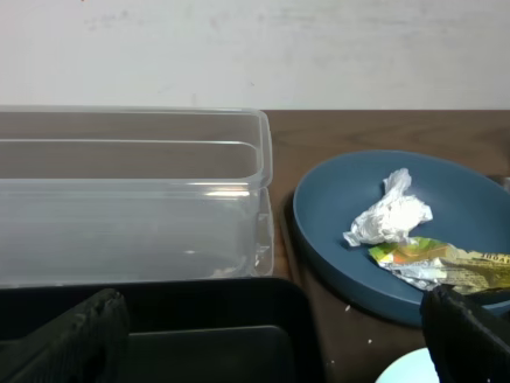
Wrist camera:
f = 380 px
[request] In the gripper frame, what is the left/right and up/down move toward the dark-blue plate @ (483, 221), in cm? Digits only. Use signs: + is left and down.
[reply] [-19.3, 11.9]
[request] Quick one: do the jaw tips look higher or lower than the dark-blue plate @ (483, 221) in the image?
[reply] lower
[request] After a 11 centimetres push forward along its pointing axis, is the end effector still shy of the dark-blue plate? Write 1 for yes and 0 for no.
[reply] 1
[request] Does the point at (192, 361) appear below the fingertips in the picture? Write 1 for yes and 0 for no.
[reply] 1
